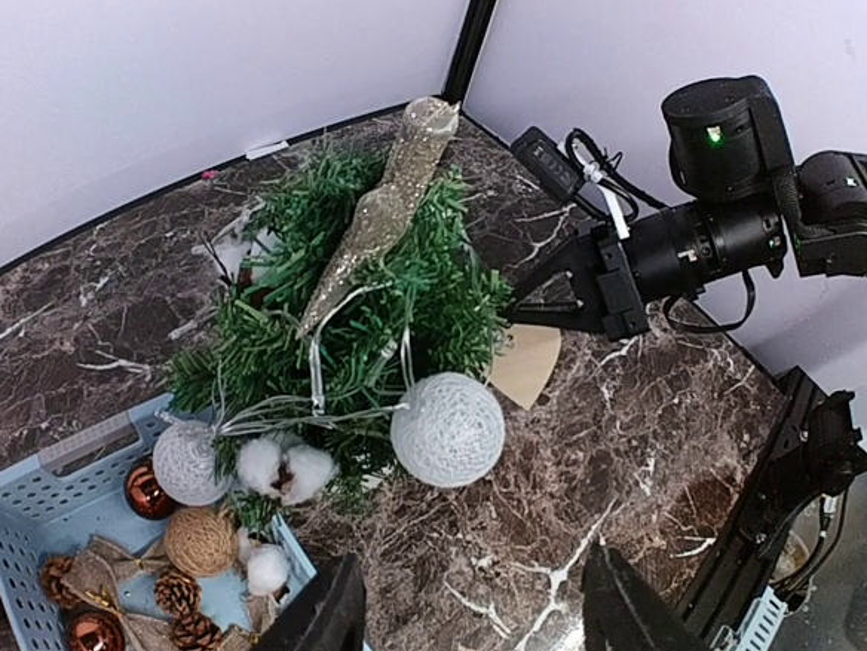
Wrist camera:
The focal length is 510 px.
The white yarn ball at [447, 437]: which way does the basket at [51, 513] have to move to get there, right or left? Answer in JSON.
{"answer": "right"}

Would the fingertips move past the basket at [51, 513] with the gripper advancing 6 centimetres? Answer in JSON.
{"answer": false}

Determine whether a 8 centimetres forward translation of the gripper leaves the fingertips short of the point level with the white yarn ball. Answer in JSON.
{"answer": true}

